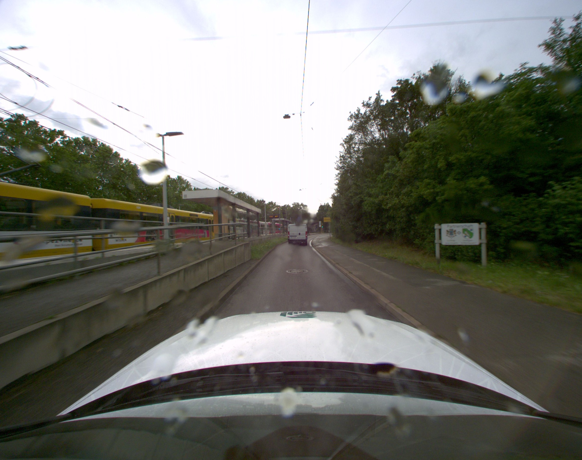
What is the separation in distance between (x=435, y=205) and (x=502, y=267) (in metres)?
2.97

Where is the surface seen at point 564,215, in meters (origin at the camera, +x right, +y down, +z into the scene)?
(6.83, -0.33, 5.52)

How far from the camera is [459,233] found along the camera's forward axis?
673cm

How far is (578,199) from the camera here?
17.7 ft

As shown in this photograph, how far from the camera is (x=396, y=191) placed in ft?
34.3

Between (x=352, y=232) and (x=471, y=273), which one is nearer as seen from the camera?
(x=471, y=273)

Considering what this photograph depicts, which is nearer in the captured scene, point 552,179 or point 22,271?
point 22,271

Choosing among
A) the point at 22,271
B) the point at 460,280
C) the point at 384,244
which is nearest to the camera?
the point at 22,271

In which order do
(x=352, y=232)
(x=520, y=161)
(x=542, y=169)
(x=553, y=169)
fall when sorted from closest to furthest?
(x=553, y=169) → (x=542, y=169) → (x=520, y=161) → (x=352, y=232)

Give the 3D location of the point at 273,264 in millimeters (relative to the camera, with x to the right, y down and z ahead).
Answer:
(-1005, 1606, 9993)

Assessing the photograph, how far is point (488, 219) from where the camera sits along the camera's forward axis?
7.13 meters

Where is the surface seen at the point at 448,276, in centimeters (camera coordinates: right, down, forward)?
(424, 129, 599)

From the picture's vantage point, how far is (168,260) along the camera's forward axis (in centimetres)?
584

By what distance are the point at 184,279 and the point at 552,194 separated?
9.17 meters

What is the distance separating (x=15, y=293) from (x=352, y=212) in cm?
1668

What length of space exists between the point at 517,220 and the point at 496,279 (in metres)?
2.96

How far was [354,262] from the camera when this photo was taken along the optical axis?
9.04 m

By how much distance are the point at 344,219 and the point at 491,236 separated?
1292cm

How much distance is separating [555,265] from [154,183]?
53.0m

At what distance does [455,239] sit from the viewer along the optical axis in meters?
6.74

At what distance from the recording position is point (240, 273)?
280 inches

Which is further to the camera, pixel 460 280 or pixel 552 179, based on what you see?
pixel 552 179

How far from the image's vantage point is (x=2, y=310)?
2.66m
